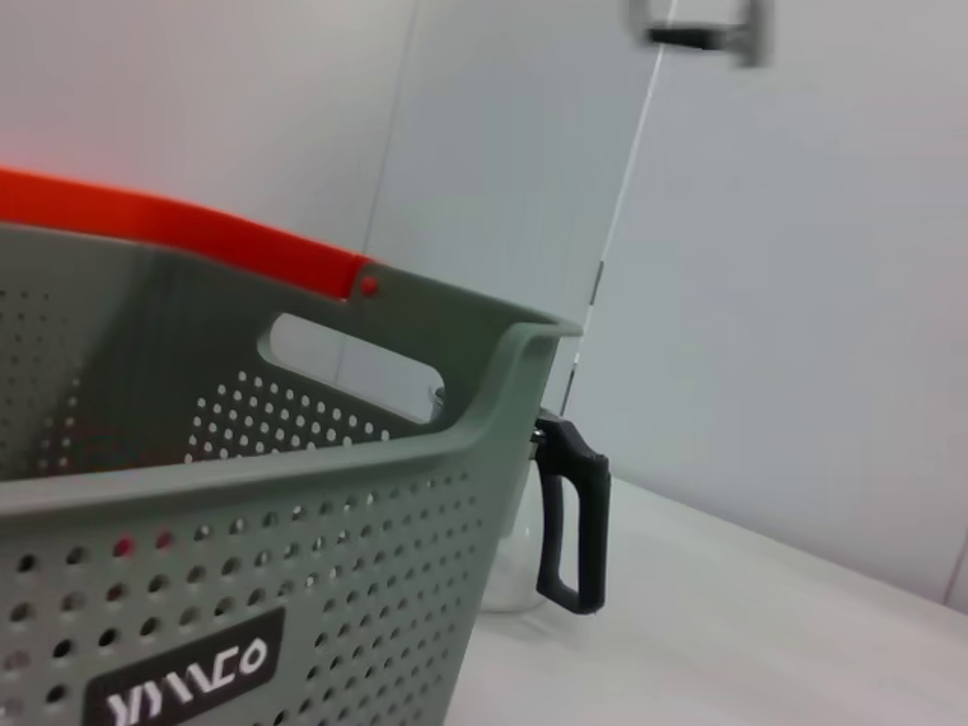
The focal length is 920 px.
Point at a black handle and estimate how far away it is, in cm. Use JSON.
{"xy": [563, 454], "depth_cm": 53.1}
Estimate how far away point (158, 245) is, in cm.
46.1
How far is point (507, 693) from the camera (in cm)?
46.6
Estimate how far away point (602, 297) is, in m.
0.957
